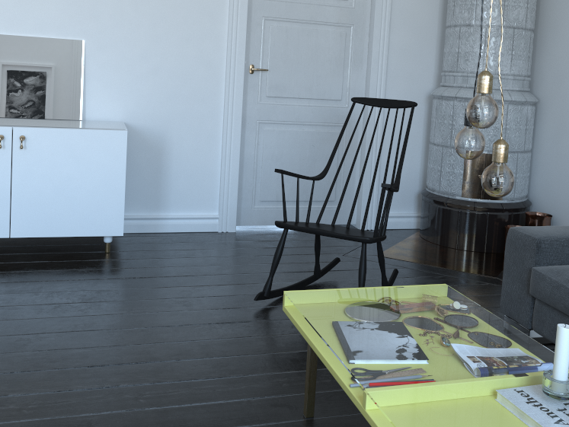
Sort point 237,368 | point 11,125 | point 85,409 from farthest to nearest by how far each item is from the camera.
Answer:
point 11,125 > point 237,368 > point 85,409

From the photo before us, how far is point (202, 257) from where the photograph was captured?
404cm

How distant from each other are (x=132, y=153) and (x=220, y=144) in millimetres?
578

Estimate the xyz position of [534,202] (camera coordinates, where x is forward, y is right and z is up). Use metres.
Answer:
(4.66, 1.75, 0.08)

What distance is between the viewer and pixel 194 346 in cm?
279

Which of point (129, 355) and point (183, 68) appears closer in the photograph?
point (129, 355)

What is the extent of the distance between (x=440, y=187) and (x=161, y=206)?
74.7 inches

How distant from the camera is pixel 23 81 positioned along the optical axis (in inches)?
162

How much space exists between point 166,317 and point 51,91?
187cm

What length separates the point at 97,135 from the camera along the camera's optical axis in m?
3.79

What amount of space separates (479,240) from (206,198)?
73.2 inches

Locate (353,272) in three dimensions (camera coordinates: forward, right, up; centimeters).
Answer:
(391, 39, -33)

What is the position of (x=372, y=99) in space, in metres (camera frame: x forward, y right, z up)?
(3.71, 0.50, 0.64)

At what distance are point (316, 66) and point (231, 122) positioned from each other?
736 millimetres

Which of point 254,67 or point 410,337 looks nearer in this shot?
point 254,67

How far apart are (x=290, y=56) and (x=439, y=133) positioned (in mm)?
1169

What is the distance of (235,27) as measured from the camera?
4.38m

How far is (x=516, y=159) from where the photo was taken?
4.42m

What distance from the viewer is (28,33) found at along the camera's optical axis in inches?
161

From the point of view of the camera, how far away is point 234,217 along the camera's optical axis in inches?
184

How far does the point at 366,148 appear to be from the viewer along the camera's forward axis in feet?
15.8

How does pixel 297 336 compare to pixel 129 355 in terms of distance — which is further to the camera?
pixel 297 336

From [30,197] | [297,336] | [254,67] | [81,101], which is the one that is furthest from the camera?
[254,67]
